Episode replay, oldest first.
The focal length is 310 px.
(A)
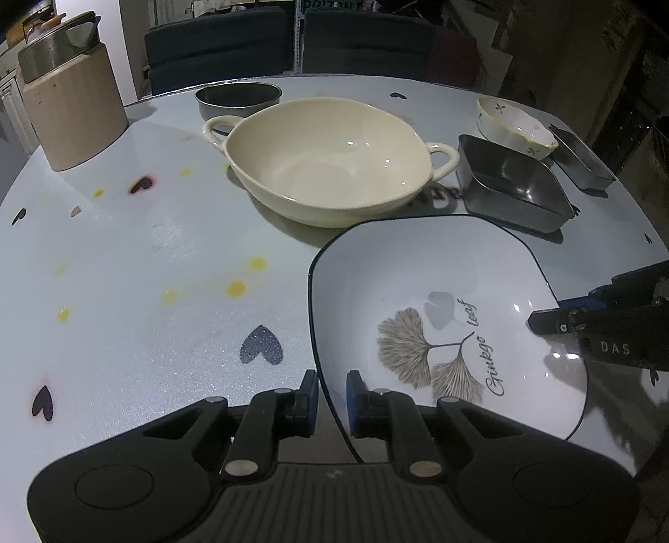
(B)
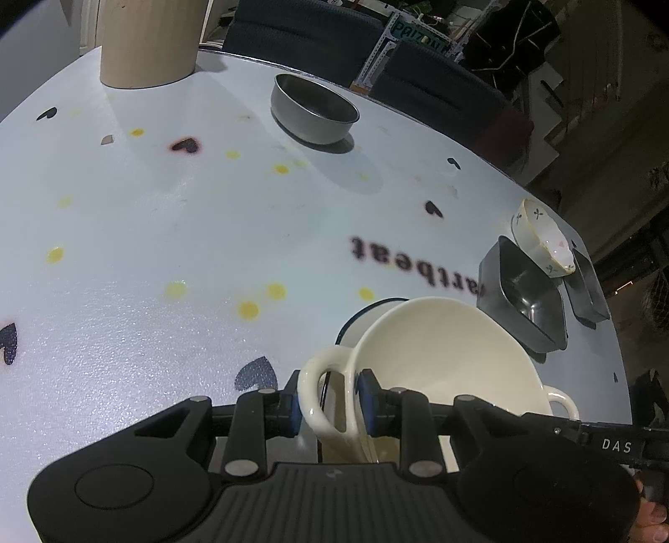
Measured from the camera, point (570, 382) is 352 mm away.
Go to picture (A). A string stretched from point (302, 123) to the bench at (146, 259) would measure 206 mm.
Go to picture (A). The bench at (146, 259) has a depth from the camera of 232 mm.
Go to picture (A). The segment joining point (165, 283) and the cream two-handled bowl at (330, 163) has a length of 204 mm.
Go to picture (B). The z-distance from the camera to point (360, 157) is 357 mm.
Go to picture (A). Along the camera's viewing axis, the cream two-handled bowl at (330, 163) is 307 mm out.
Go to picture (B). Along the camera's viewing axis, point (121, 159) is 221 mm out.
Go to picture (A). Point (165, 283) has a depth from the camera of 222 mm.
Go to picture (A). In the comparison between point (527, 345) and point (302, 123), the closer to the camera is point (527, 345).
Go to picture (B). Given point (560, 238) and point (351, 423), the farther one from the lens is point (560, 238).
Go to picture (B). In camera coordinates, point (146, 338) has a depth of 178 mm.
